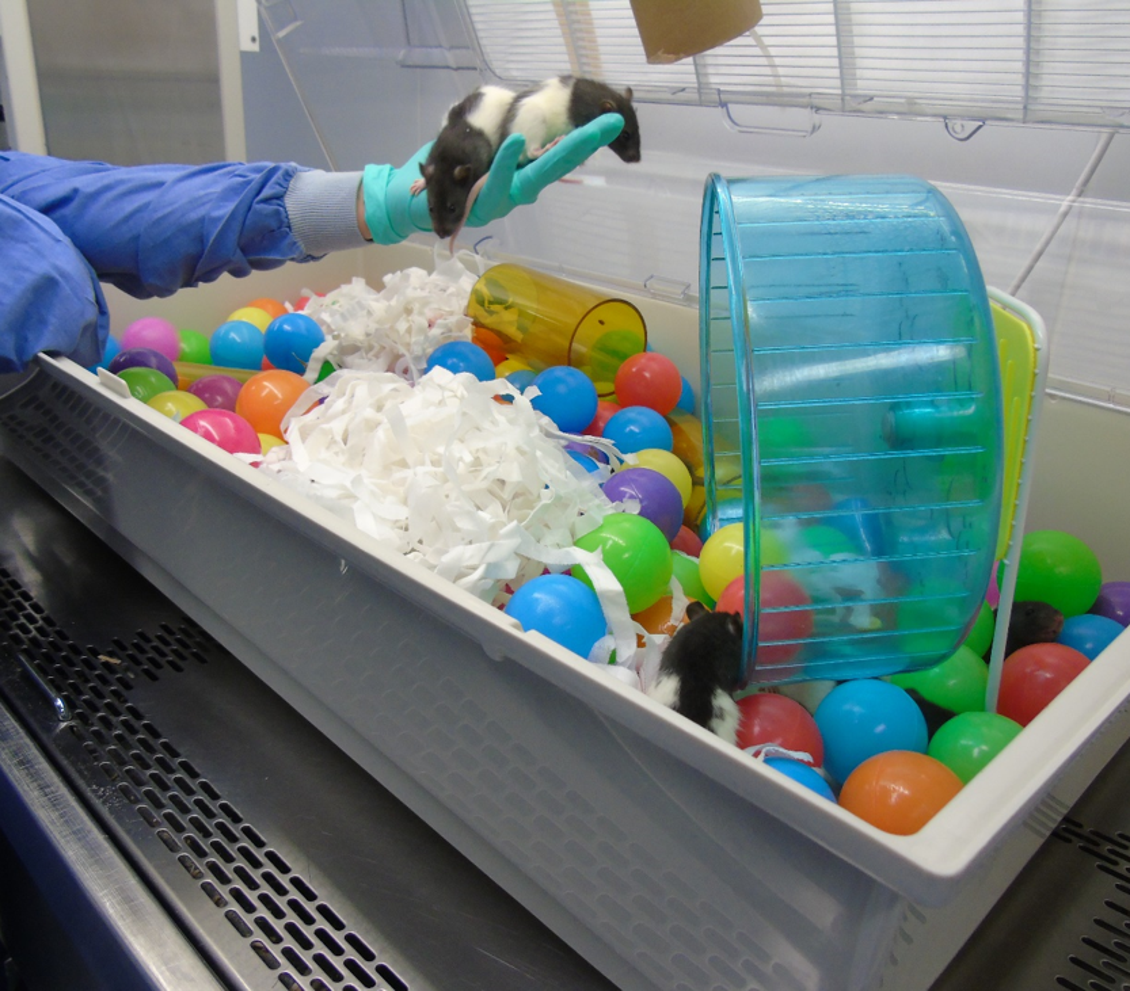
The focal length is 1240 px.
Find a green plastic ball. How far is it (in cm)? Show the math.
Pixel: (631, 557)
Edges: (602, 522), (662, 595)
Span in the image = √((662 - 602)² + (595 - 522)²) = 94 px
Physical span ≈ 6.2 cm
Distance = focal length × physical span / span in the image = 1240 × 6.2 / 94 = 81.8 cm
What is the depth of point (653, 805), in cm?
55.8
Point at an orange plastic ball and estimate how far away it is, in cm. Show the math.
Pixel: (898, 791)
Edges: (840, 797), (961, 782)
Span in the image = √((961 - 840)² + (797 - 782)²) = 122 px
Physical span ≈ 6.1 cm
Distance = focal length × physical span / span in the image = 1240 × 6.1 / 122 = 62.0 cm
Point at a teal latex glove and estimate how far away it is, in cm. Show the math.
Pixel: (497, 187)
Edges: (366, 214), (619, 133)
Span in the image = √((619 - 366)² + (214 - 133)²) = 266 px
Physical span ≈ 21.8 cm
Distance = focal length × physical span / span in the image = 1240 × 21.8 / 266 = 101.6 cm
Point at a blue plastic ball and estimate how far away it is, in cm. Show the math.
Pixel: (867, 724)
Edges: (822, 736), (921, 711)
Span in the image = √((921 - 822)² + (736 - 711)²) = 102 px
Physical span ≈ 6.0 cm
Distance = focal length × physical span / span in the image = 1240 × 6.0 / 102 = 72.9 cm
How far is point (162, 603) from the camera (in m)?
0.899
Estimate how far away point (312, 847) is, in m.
0.698
